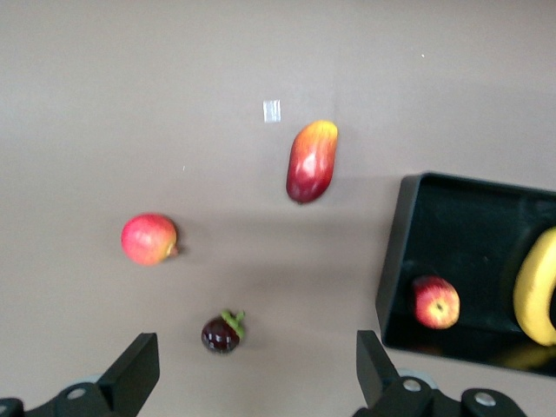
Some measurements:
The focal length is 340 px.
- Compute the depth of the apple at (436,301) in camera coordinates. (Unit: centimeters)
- 47.7 centimeters
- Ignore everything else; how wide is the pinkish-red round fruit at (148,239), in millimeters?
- 79 millimeters
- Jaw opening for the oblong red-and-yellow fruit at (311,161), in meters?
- 0.062 meters
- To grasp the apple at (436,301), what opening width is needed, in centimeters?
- 6.6 centimeters
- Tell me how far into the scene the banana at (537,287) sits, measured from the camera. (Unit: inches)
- 19.2 inches
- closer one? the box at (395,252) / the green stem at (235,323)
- the box
